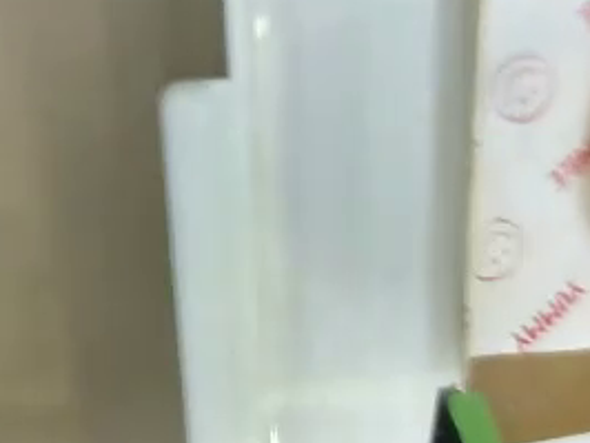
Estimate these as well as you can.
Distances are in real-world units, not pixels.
How far does point (568, 102) sit from point (338, 138)?
Approx. 64 mm.
Between point (497, 209) and point (107, 54), how far is it?
Approx. 113 mm.
Taking 100 mm as the threshold, is point (269, 165) beyond it from the camera?
Yes.
If I'm looking through this camera, how far away is point (338, 138)?
Approx. 209 mm.
Next, the distance between point (431, 315) and point (269, 165).
Approx. 67 mm.
